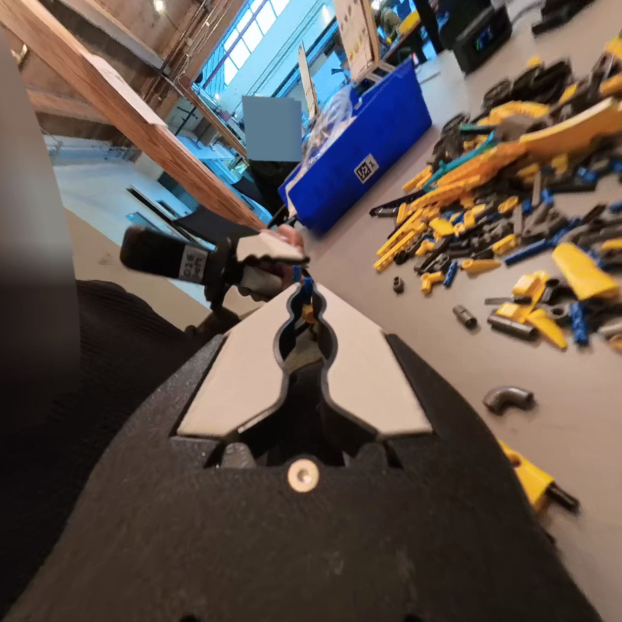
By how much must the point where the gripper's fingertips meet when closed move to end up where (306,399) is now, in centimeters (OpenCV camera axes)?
(-0.5, 10.0, 10.2)

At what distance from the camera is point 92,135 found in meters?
4.23

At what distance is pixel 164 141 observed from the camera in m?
1.60

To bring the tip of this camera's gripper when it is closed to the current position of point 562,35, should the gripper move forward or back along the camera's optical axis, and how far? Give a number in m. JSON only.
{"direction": "forward", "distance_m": 0.176}

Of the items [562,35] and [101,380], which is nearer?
[101,380]

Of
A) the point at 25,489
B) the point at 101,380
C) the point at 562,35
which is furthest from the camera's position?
the point at 562,35

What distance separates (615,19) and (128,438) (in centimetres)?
53.2

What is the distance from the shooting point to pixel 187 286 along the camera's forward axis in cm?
400.1

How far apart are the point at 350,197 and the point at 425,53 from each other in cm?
487.0

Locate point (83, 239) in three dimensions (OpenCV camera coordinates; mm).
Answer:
(-2842, -892, 3259)

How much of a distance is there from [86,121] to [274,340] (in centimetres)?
588.4

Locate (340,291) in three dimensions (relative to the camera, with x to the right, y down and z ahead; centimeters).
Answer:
(3.7, -2.5, 32.4)

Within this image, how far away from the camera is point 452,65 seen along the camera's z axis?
0.63 metres

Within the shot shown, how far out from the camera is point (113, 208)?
390.9cm

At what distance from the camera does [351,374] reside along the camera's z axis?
0.08 metres

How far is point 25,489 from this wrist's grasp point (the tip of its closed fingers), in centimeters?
21.0

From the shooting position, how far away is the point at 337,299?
0.12 metres

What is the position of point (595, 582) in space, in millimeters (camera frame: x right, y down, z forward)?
(93, 89, 85)

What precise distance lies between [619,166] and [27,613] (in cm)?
29.7

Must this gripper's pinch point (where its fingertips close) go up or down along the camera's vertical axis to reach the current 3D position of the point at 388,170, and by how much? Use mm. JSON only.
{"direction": "up", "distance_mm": 243}

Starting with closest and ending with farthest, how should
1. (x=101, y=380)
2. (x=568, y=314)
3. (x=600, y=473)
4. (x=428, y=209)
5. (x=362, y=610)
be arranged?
(x=362, y=610)
(x=600, y=473)
(x=568, y=314)
(x=101, y=380)
(x=428, y=209)

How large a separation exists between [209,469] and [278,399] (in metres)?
0.02

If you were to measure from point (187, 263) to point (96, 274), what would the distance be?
401.7 cm

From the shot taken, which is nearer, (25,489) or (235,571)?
(235,571)

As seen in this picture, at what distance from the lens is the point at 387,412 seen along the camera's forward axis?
6.9 centimetres

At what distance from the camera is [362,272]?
12.42 inches
